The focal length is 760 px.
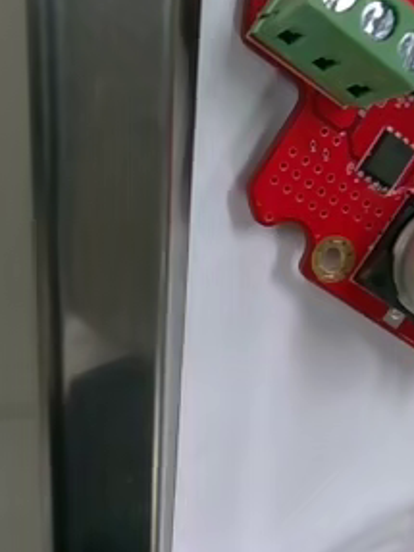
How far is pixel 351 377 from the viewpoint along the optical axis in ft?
0.395

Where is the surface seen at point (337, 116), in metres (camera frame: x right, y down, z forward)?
(0.017, -0.021, 0.105)

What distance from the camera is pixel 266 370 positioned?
114mm

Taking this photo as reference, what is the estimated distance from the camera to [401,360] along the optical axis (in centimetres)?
12.3

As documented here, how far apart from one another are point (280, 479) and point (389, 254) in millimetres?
39

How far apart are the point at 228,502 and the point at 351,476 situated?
2.2 centimetres

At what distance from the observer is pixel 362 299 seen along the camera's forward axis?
0.381 feet

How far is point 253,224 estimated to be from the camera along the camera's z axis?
0.348ft

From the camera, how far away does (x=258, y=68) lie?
0.328ft

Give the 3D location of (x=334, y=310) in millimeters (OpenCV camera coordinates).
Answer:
(18, 5, 115)

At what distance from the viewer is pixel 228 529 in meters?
0.121

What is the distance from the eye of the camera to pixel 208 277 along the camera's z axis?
0.347 feet

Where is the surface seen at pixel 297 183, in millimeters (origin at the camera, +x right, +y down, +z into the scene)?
(12, -12, 106)

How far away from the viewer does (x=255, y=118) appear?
10.2 cm
